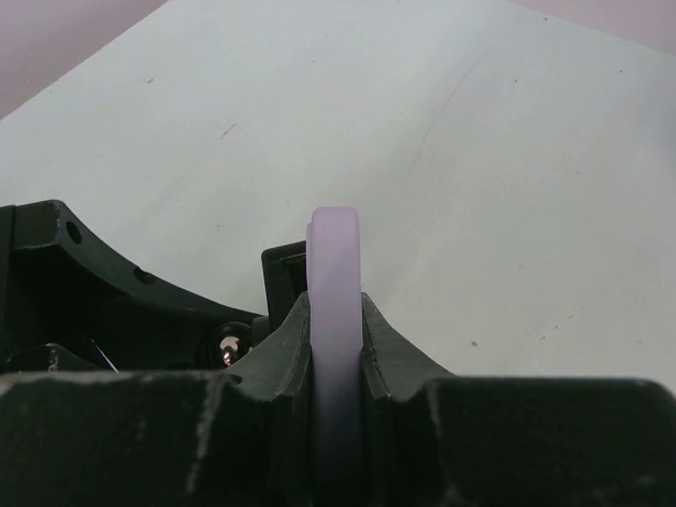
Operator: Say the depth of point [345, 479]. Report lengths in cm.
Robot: 8.8 centimetres from the camera.
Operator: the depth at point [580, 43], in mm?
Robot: Close to 509 millimetres.
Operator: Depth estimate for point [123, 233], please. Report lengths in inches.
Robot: It's 16.0 inches away.
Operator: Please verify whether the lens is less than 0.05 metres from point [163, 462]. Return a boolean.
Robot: True
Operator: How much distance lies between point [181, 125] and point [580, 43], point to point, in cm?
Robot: Estimated: 48.9 centimetres.
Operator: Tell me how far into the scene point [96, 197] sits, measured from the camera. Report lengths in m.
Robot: About 0.429 metres.
